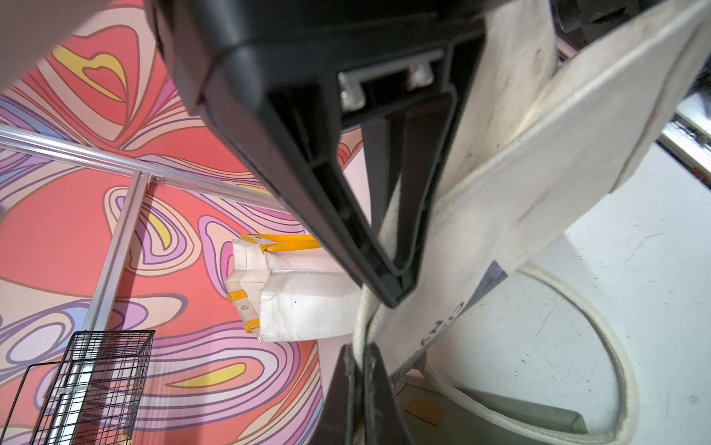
Which is at a greater distance from the camera, the surface at (360, 281) or the surface at (209, 224)?

The surface at (209, 224)

Between the surface at (231, 293) and the surface at (263, 204), what's closest to the camera?

The surface at (231, 293)

What's the z-distance of the surface at (108, 416) from the camera? Round it.

17 in

Let me know the depth of the surface at (140, 40). Round it.

18 in

How far does the surface at (283, 329) lie from the point of view of this shot? Round it.

17 in

Quick check: how far is the surface at (140, 40) from the surface at (209, 224)? Round it.

16 in

